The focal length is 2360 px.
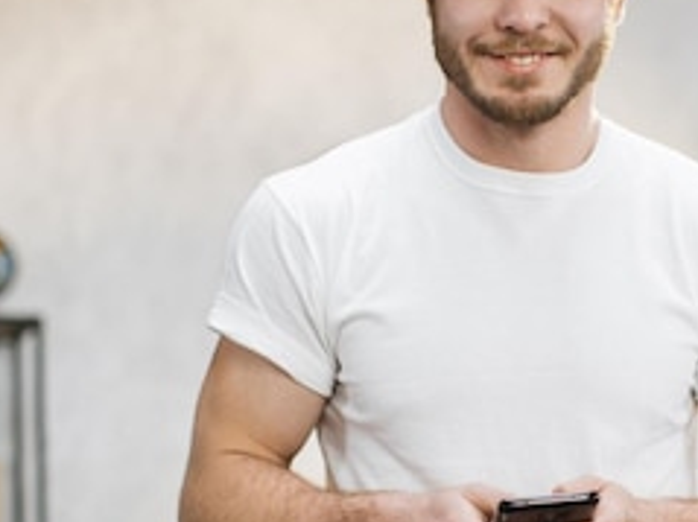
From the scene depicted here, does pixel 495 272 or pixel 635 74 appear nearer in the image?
pixel 495 272

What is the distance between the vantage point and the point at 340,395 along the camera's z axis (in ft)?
6.69

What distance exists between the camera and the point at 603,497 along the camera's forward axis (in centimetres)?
181

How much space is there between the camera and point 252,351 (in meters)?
2.02

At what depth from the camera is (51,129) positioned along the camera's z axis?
16.9 feet

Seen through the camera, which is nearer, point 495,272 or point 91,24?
point 495,272

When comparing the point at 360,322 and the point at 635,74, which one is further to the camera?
the point at 635,74

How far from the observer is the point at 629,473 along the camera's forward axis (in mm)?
1988

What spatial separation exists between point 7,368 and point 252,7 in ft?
3.19

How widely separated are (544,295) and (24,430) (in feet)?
10.6

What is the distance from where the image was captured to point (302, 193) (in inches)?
80.5

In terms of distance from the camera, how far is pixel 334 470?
208cm

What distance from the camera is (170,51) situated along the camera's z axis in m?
5.26

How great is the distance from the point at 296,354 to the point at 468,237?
0.58ft

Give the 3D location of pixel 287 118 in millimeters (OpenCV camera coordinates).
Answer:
(-135, -317, 5308)

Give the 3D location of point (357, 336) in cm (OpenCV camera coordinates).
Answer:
(1, 6, 200)

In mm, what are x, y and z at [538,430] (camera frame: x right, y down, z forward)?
(158, 141, 1970)

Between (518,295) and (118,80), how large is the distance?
130 inches

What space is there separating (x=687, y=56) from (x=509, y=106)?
11.9 ft

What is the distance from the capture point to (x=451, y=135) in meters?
2.08

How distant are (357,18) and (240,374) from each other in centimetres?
341
